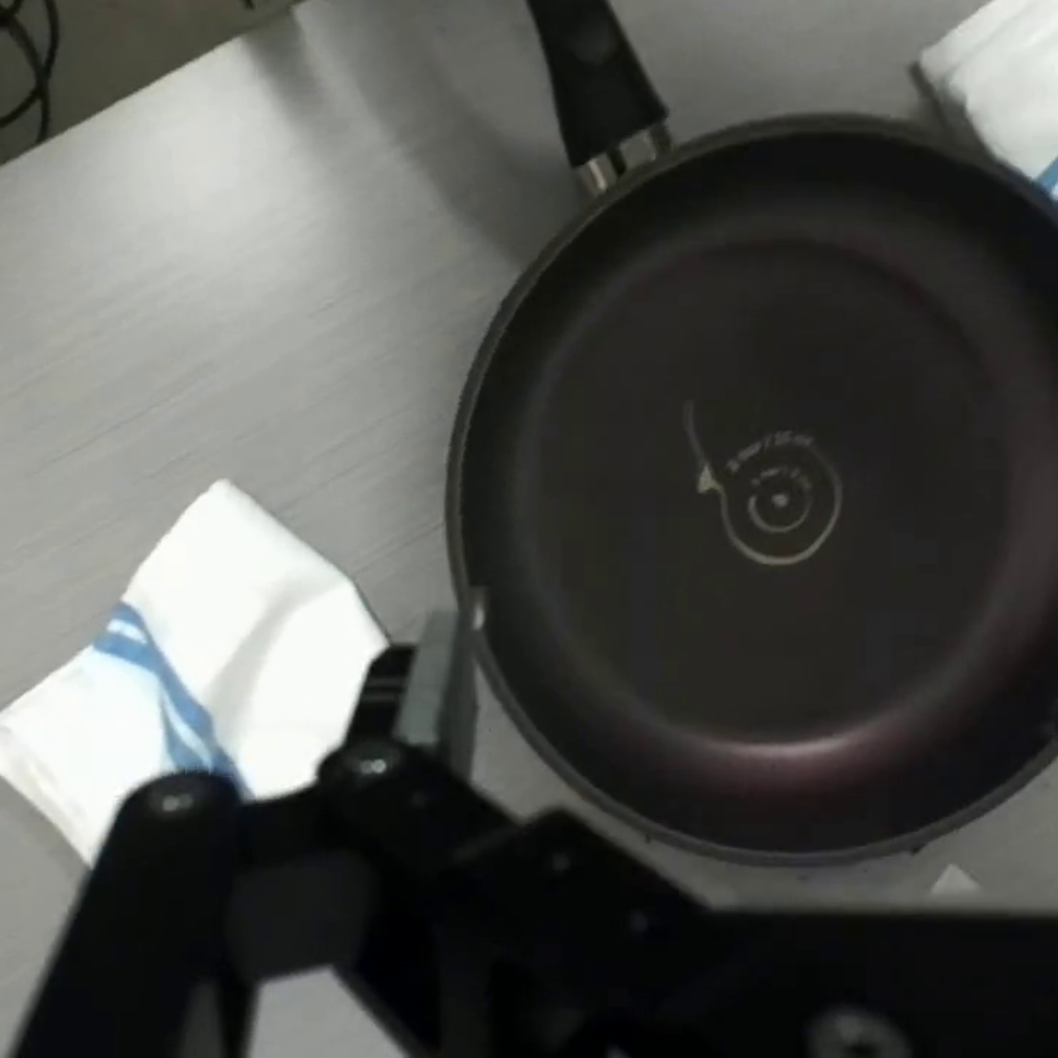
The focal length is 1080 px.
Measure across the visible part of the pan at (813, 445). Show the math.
Actual size ≈ 30.2 cm
Opposite edges: (745, 858), (875, 119)
Size in the image = √((875 − 745)² + (858 − 119)²) = 750 px
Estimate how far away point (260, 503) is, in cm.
46.4
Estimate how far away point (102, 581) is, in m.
0.460
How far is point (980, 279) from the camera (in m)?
0.468
